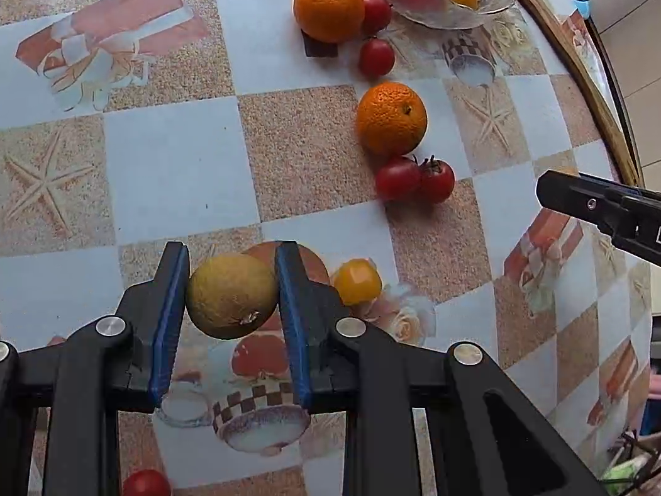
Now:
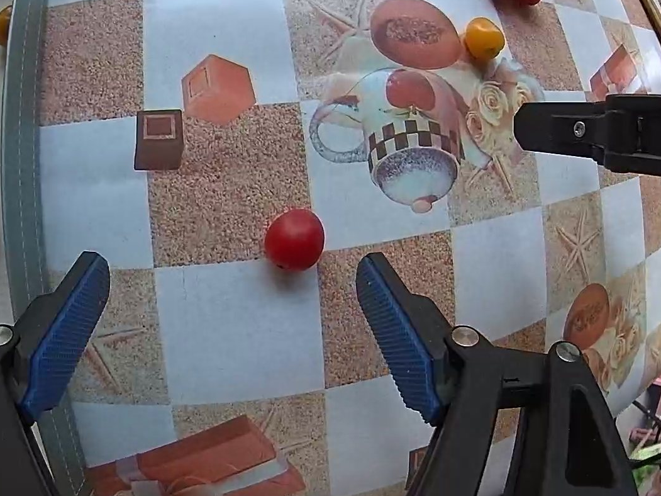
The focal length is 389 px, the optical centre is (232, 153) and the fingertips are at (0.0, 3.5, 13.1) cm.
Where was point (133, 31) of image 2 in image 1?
out of view
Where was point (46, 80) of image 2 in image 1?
out of view
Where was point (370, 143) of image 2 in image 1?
[214, 411]
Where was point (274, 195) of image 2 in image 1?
[128, 453]
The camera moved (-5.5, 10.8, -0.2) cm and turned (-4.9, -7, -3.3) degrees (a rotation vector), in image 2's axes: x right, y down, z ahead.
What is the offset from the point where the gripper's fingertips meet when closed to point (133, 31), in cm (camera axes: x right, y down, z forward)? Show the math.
In image 1: out of view, so can't triangulate
Depth by eye ≈ 16.8 cm
Right of the camera ≈ -4.5 cm
Down from the camera ≈ -5.6 cm
From the fingertips = (right, down, depth) − fingertips = (-4.5, -5.6, 16.8) − (0.0, 3.5, 13.1) = (-4.5, -9.1, 3.7) cm
Between the fingers? no
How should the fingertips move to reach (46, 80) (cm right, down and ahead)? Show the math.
In image 1: out of view, so can't triangulate
Depth by eye ≈ 16.4 cm
Right of the camera ≈ -8.7 cm
Down from the camera ≈ -3.4 cm
From the fingertips = (right, down, depth) − fingertips = (-8.7, -3.4, 16.4) − (0.0, 3.5, 13.1) = (-8.7, -6.9, 3.3) cm
Between the fingers? no
